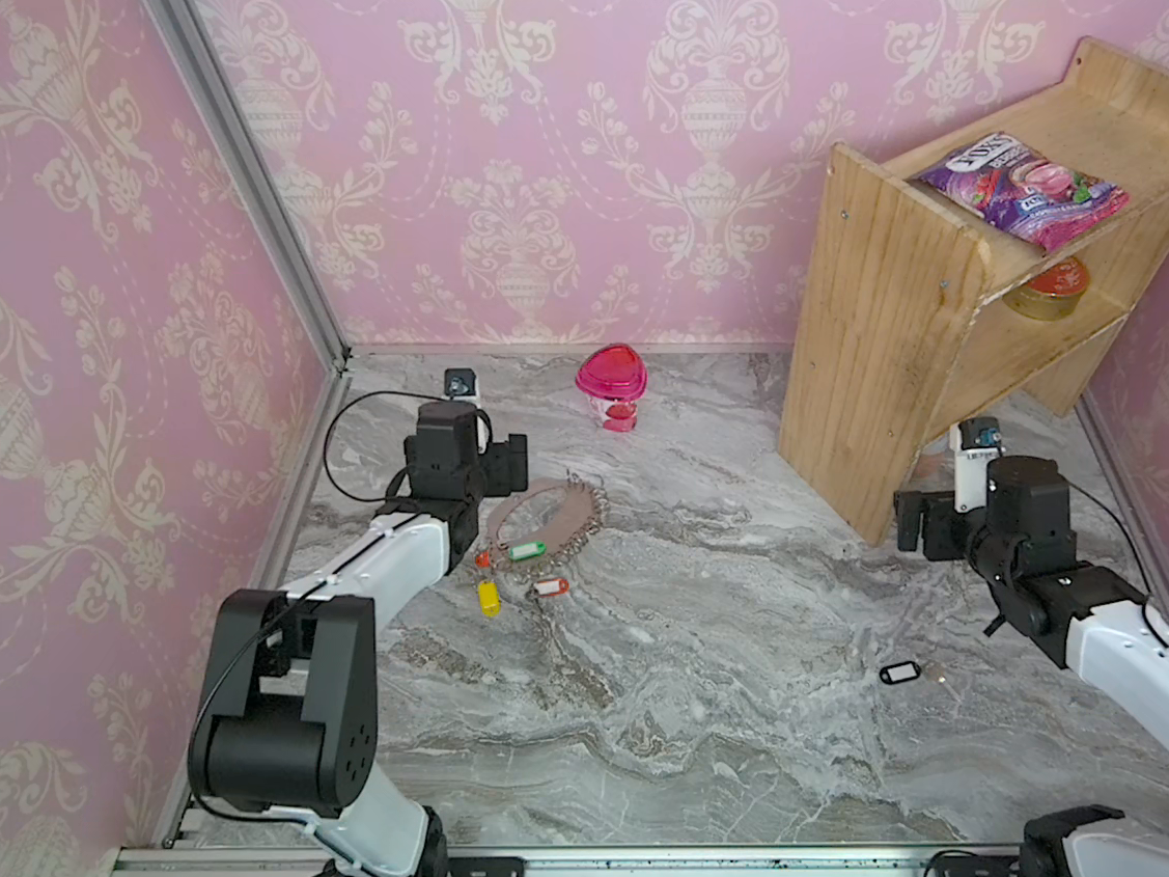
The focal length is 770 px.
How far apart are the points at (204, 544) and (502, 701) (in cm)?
41.4
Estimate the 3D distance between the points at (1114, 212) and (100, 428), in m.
1.021
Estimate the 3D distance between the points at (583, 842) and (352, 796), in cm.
37.3
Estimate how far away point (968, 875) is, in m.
0.751
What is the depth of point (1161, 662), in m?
0.528
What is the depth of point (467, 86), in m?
0.946
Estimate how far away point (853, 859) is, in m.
0.781
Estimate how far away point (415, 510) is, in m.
0.689
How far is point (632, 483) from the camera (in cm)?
107.1
